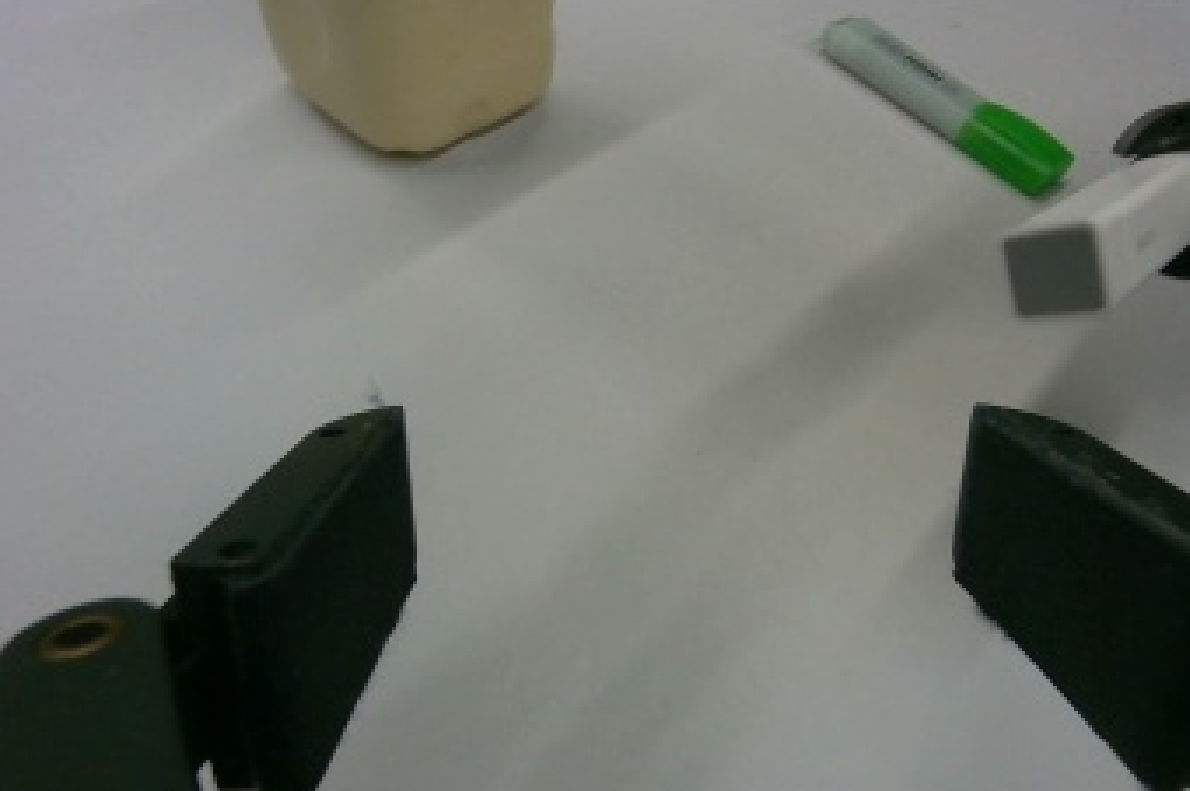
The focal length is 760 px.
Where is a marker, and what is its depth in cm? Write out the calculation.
Position in the image: (978, 124)
Edge pixels: (828, 24), (1058, 178)
Apparent size = sqrt((1058 - 828)^2 + (178 - 24)^2) = 277 px
Physical size: about 12.1 cm
Distance from the camera = focal length * physical size / apparent size = 760 * 12.1 / 277 = 33.2 cm
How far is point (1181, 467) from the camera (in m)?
0.227
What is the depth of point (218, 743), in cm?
6.7
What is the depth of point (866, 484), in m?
0.211
